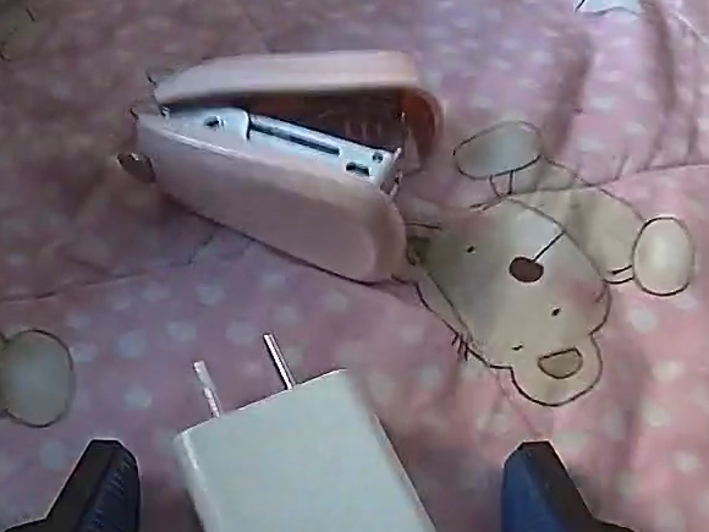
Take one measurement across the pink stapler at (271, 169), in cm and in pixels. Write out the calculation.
True span ≈ 3.9 cm
Endpoints: (254, 237), (301, 54)
Span in pixels = √((301 − 254)² + (237 − 54)²) = 189 px
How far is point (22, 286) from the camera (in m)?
0.146
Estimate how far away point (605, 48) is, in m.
0.187
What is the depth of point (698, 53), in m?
0.187
